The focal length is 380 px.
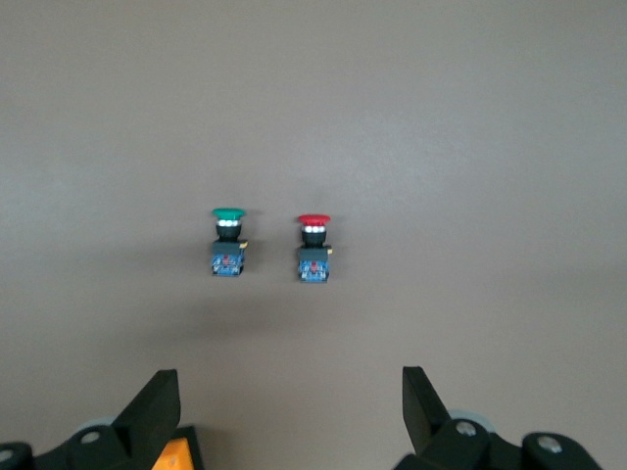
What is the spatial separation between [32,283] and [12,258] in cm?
4.0

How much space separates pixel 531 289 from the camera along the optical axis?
1.538ft

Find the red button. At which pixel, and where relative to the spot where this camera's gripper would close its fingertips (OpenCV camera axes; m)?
(313, 251), offset (0.009, -0.043, 0.277)

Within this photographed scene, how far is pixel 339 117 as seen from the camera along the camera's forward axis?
1.478 ft

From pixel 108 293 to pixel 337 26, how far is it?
0.427m

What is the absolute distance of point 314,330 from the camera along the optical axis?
47.6cm

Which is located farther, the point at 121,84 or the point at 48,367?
the point at 48,367

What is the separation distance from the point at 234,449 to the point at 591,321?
0.484m

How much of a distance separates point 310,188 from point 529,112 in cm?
27.7

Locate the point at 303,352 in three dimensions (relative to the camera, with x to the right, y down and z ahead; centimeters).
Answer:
(-1.6, 14.7, 47.8)

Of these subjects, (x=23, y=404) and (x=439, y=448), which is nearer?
(x=439, y=448)

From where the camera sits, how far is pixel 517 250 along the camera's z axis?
0.464 metres

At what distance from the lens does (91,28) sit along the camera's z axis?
442 mm

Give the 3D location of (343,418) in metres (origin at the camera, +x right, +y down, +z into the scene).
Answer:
(0.036, 0.235, 0.486)

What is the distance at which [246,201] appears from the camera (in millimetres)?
461

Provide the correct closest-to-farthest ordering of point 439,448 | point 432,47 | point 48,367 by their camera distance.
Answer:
point 439,448 < point 432,47 < point 48,367

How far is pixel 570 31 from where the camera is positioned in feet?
1.440

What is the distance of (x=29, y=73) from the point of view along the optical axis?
0.448m
